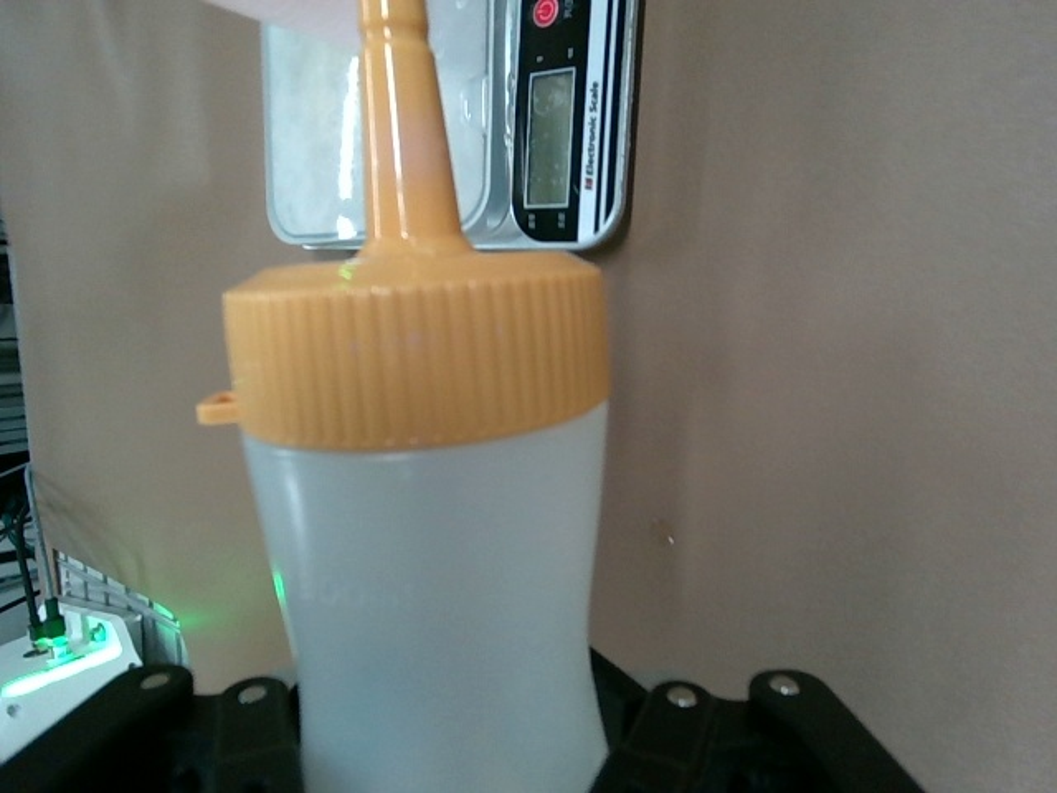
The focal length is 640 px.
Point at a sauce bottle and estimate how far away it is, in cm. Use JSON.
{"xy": [433, 613], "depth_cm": 7.9}
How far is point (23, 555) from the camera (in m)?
0.671
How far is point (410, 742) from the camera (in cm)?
8.3
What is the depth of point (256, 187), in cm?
40.0
